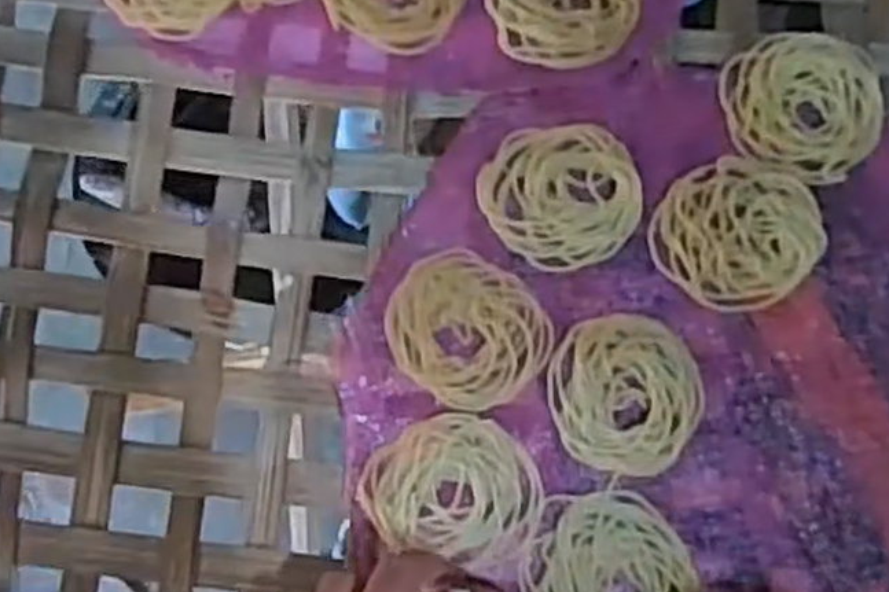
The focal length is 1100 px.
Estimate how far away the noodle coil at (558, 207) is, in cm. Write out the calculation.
Edge pixels: (475, 198), (642, 198)
Actual size ~ 7.7 cm
Size in the image = 642 - 475 = 167 px
Depth = focal length * actual size / size in the image = 1100 * 7.7 / 167 = 50.7 cm
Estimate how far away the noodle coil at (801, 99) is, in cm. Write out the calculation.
Edge pixels: (720, 104), (884, 104)
Actual size ~ 7.7 cm
Size in the image = 884 - 720 = 164 px
Depth = focal length * actual size / size in the image = 1100 * 7.7 / 164 = 51.6 cm
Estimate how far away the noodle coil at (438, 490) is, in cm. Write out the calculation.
Edge pixels: (355, 490), (543, 490)
Actual size ~ 8.2 cm
Size in the image = 543 - 355 = 188 px
Depth = focal length * actual size / size in the image = 1100 * 8.2 / 188 = 48.0 cm
